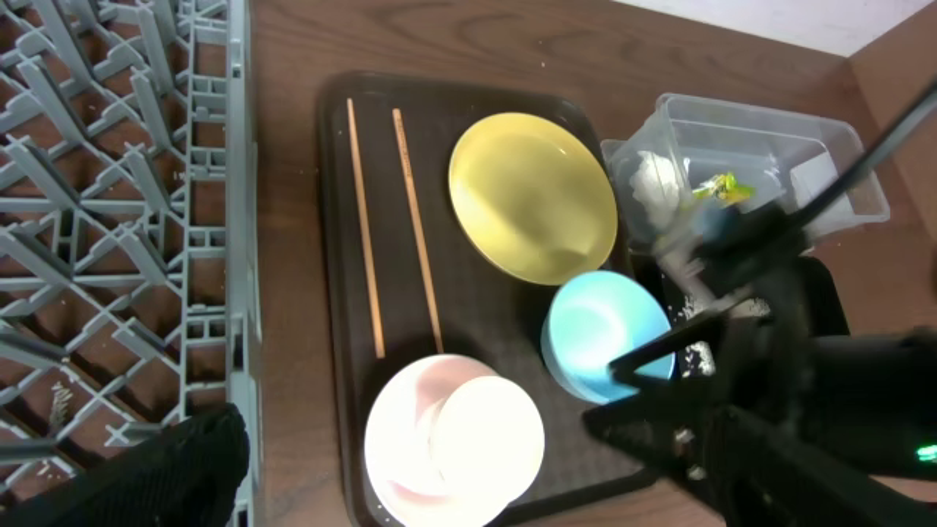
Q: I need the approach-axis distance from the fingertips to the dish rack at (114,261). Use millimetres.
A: 219
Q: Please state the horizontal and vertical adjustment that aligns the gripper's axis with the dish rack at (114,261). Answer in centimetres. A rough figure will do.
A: left: 24, down: 7
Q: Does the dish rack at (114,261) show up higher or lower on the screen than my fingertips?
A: higher
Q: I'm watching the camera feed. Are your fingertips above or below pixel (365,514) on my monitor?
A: above
